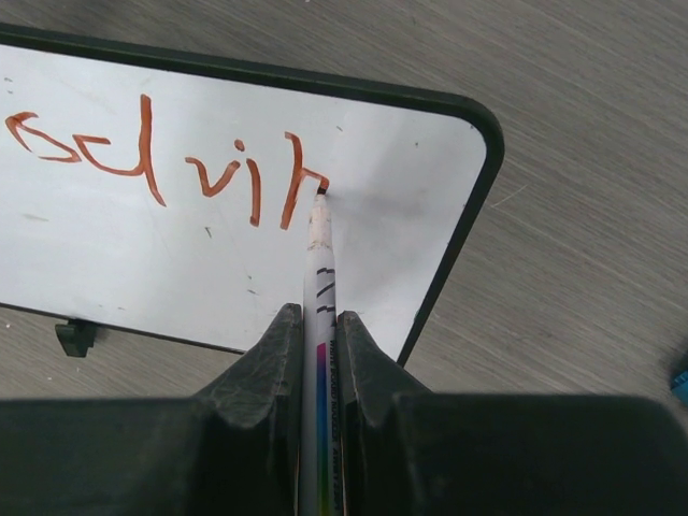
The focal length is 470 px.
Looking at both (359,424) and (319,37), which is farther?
(319,37)

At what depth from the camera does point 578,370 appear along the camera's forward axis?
33.6cm

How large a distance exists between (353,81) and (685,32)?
0.300 m

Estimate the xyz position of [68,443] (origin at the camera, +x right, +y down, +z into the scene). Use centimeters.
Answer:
(-1.9, 1.3, 3.1)

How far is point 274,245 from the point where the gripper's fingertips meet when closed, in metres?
0.074

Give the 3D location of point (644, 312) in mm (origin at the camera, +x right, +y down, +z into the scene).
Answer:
(213, 39, 333)

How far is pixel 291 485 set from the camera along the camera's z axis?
0.304 ft

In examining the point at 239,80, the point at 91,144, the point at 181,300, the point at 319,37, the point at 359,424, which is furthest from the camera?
the point at 319,37

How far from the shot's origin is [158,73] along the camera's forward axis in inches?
5.90

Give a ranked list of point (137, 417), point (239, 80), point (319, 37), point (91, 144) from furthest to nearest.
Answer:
point (319, 37), point (91, 144), point (239, 80), point (137, 417)

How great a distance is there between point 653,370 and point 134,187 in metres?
0.359

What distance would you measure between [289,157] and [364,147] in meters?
0.029

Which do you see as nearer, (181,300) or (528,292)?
(181,300)

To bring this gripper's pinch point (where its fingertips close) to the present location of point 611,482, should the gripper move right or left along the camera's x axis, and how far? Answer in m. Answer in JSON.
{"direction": "right", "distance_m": 0.025}

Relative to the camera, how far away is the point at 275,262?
0.224 meters

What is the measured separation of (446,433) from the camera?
0.107 feet

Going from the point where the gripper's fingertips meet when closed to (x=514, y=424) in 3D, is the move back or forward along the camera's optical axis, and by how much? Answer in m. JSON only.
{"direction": "back", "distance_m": 0.116}

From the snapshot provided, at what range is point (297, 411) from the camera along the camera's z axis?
0.102 meters

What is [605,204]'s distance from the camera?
1.072 feet

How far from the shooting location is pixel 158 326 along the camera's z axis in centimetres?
29.7

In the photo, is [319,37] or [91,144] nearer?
[91,144]

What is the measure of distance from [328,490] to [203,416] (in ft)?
0.196

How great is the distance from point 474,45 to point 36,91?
0.266 metres

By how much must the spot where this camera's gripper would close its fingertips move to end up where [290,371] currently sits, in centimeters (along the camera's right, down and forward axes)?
(-0.3, 0.3, -5.6)

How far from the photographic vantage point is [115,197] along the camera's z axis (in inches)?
7.99

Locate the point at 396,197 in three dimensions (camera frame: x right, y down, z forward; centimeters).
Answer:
(2.0, -2.3, 17.8)

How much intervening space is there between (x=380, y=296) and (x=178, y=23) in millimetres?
238
